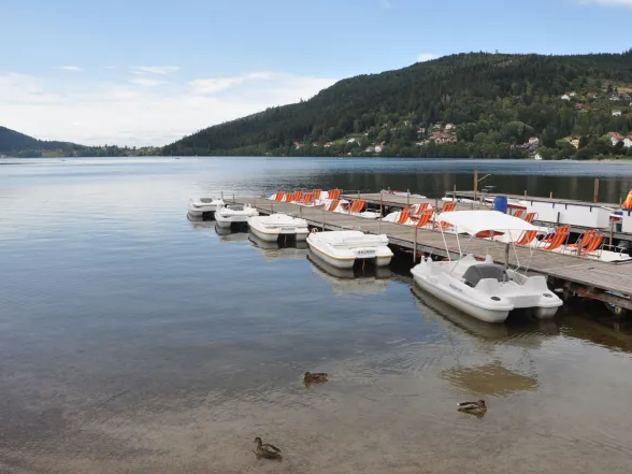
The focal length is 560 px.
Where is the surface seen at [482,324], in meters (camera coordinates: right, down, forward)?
(4.89, 2.56, 16.34)

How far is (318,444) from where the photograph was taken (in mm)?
9641

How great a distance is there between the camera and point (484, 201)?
1653 inches

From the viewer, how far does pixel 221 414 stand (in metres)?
10.8

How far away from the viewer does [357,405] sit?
11107 mm

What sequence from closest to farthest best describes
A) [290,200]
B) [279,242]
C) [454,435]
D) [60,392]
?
[454,435]
[60,392]
[279,242]
[290,200]

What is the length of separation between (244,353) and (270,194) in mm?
58627

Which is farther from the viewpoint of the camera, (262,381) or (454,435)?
(262,381)

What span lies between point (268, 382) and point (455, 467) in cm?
477

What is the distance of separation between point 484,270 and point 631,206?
14.0m

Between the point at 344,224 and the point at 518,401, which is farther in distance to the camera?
the point at 344,224

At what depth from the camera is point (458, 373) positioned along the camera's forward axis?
1289 centimetres

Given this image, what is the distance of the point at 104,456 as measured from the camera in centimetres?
937

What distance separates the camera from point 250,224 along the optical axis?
34.2 m

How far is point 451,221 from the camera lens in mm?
18367

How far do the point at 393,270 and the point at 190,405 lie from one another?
14833 mm

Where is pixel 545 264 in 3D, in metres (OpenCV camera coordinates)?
(8.20, 1.00, 19.81)

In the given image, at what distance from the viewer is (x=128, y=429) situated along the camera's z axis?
10.3 metres

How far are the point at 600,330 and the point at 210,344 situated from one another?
1096cm

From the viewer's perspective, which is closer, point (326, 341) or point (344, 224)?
point (326, 341)

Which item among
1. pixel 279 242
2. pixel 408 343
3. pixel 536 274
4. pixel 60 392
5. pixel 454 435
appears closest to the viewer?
pixel 454 435

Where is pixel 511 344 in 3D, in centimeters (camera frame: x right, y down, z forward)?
(522, 288, 1486)

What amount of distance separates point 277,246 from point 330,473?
22390mm
